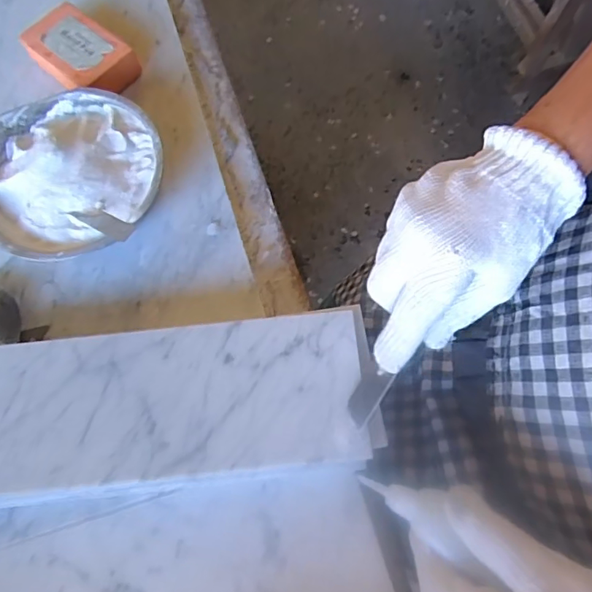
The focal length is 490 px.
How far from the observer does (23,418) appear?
13.15 inches

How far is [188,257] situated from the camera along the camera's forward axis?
1.320 ft

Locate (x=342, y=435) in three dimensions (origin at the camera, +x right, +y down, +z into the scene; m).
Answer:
(0.030, 0.091, 0.324)

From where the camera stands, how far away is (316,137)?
1415 millimetres

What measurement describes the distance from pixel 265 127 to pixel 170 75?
3.381 feet

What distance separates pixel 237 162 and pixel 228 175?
0.76 inches

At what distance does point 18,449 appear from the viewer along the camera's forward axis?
32.7cm

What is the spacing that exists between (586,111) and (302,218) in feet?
3.529

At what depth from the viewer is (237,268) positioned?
399 millimetres

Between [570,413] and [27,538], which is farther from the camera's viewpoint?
[27,538]

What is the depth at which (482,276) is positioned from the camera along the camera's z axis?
273 millimetres

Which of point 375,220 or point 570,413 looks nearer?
point 570,413

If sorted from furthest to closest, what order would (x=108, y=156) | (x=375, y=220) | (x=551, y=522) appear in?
(x=375, y=220) → (x=108, y=156) → (x=551, y=522)

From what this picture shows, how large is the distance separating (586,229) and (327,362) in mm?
190

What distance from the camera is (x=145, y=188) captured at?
0.369m

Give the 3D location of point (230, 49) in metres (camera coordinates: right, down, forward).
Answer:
(-0.192, -0.728, 1.443)

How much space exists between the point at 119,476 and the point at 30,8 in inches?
18.74

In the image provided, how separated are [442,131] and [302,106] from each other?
413 millimetres

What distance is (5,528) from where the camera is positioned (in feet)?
1.116

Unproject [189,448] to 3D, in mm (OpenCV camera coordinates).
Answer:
(-70, 100, 324)

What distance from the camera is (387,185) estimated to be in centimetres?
138.5

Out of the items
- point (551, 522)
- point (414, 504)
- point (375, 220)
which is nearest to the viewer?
point (414, 504)

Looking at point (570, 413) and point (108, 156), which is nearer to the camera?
point (570, 413)
